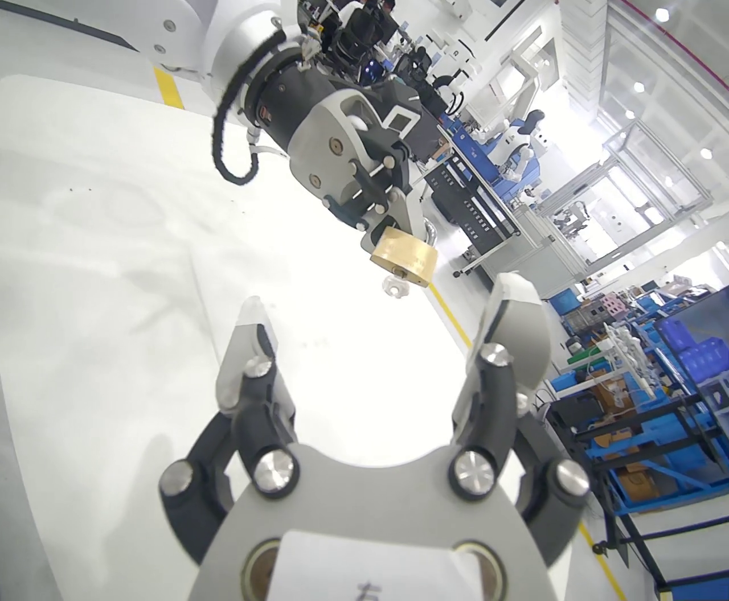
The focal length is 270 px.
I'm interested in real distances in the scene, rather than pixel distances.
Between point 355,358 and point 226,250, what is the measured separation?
0.224 meters

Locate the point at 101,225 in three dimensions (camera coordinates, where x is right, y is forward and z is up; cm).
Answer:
(-27.4, 25.7, 6.4)

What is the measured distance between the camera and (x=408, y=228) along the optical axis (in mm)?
207

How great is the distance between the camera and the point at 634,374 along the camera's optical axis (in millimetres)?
2196

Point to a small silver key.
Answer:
(396, 287)

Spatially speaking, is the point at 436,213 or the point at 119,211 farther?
the point at 436,213

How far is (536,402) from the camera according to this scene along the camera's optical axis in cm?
227.0

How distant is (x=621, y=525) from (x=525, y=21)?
293.80 inches

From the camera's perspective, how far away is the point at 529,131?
293.3cm

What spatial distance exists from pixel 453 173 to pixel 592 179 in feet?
4.334

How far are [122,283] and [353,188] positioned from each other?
240 mm

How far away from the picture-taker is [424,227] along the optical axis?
0.712 ft

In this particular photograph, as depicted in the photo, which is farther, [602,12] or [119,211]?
[602,12]

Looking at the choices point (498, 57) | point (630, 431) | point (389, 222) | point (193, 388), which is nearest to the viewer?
point (389, 222)

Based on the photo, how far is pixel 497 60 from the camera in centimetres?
512.2

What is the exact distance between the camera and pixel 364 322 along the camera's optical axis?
1.413ft

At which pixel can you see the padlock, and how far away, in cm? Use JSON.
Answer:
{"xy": [405, 256], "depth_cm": 19.9}

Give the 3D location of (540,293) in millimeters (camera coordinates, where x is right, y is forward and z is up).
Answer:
(1798, 2775, -57)

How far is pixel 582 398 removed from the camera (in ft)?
6.154
